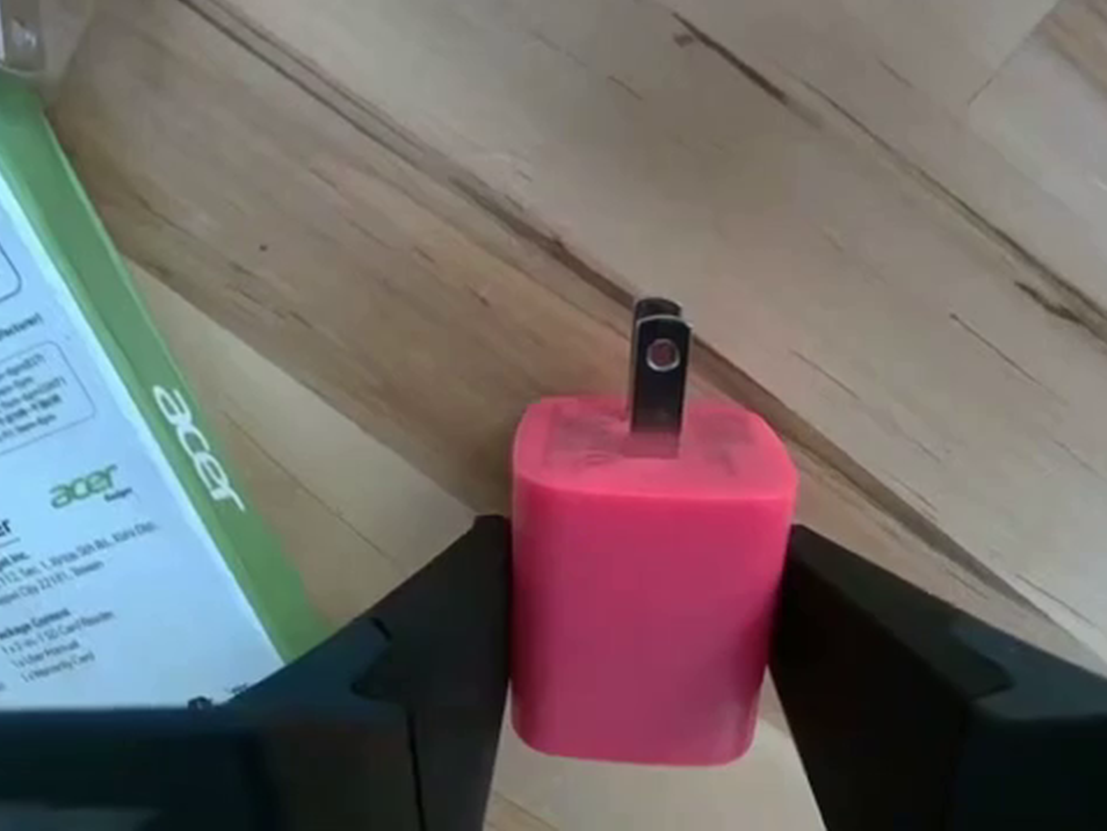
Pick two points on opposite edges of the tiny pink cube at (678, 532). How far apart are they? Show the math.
Actual span ≈ 3.0 cm
Endpoints: (511, 532), (787, 532)
Span in pixels = 787 - 511 = 276 px
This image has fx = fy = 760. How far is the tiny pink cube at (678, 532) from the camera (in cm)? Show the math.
Distance from the camera = focal length · actual span / span in pixels = 760 · 3.0 / 276 = 8.3 cm
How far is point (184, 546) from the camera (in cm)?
10.6
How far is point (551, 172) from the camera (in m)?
0.100
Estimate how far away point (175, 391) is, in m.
0.110
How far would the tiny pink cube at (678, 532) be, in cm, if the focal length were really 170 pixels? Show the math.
Distance from the camera = focal length · actual span / span in pixels = 170 · 3.0 / 276 = 1.8 cm
